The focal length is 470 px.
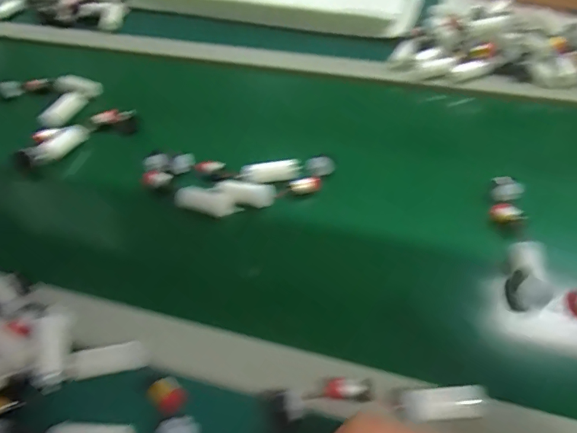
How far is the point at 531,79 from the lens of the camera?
600 millimetres

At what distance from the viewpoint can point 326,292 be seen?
0.55 meters

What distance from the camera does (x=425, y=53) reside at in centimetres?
62.6

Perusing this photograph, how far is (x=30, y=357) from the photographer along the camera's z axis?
13.04 inches

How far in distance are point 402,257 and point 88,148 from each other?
1.330 ft

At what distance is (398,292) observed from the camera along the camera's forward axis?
1.878ft

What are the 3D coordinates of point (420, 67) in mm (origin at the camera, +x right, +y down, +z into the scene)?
(171, -192, 607)

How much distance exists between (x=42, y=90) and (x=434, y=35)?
541 millimetres

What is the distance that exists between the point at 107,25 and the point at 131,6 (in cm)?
5.8

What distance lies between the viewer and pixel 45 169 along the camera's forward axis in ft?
1.77

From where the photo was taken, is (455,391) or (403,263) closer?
(455,391)

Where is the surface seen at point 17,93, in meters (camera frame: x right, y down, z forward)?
(-0.373, -0.170, 0.647)

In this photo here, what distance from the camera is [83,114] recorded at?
611mm

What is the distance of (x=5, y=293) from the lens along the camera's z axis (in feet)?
1.26

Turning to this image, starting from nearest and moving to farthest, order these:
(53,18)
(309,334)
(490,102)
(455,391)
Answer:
(455,391), (309,334), (490,102), (53,18)

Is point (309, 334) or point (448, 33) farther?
point (448, 33)

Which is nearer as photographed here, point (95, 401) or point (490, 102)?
point (95, 401)

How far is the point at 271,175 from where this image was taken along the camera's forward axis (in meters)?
0.49

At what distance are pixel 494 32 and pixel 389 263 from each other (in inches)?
13.14

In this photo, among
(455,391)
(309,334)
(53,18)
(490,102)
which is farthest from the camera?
(53,18)

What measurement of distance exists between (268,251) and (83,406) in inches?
9.31

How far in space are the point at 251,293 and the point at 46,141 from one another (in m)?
0.30

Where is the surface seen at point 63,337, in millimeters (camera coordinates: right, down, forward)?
(-169, 91, 354)
